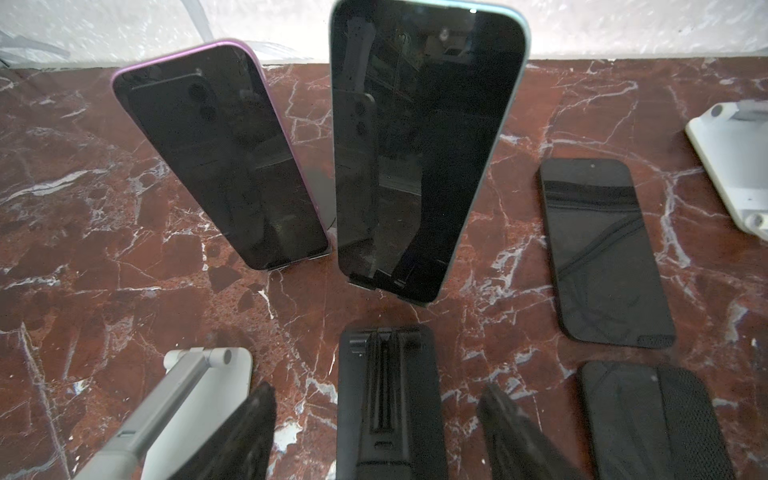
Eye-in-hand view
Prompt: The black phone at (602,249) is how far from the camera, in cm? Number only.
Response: 21.1

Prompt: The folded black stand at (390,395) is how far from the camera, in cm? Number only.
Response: 14.6

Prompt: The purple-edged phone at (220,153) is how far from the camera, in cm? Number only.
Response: 15.8

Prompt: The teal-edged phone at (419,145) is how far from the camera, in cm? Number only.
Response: 11.5

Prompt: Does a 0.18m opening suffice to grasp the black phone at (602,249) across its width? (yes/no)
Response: Yes.

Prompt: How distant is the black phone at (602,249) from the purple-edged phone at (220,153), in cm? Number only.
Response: 27.9

